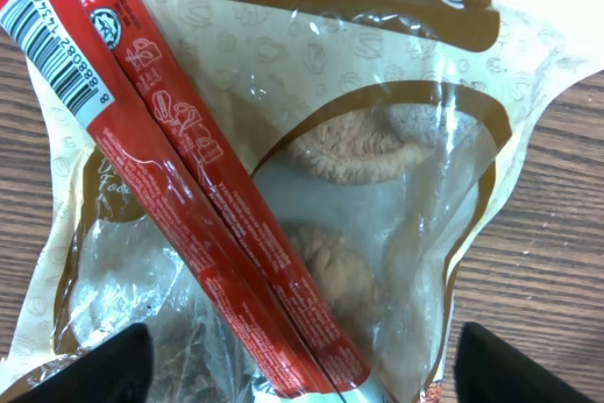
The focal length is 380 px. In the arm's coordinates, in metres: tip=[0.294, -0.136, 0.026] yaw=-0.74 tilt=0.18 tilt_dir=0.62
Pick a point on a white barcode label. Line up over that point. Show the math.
White barcode label: at (29, 21)
Going straight down, the gripper lands at: (290, 280)
Error right in the picture ≈ -0.047 m
Error up in the picture ≈ 0.072 m
Picture right, in the arm's axes = (cos(yaw), sin(yaw)) = (cos(-0.74), sin(-0.74)) = (0.738, -0.674)
Picture up, in the arm's axes = (-sin(yaw), cos(yaw)) = (0.674, 0.738)
Move = error right × picture right + error up × picture up = -0.047 × (0.738, -0.674) + 0.072 × (0.674, 0.738) = (0.014, 0.085) m
New position = tip + move = (0.294, -0.136) + (0.014, 0.085) = (0.308, -0.051) m
Distance to move = √(0.014² + 0.085²) = 0.086 m
Lined up before the move (within 0.02 m)? 0.086 ≥ 0.02, so no
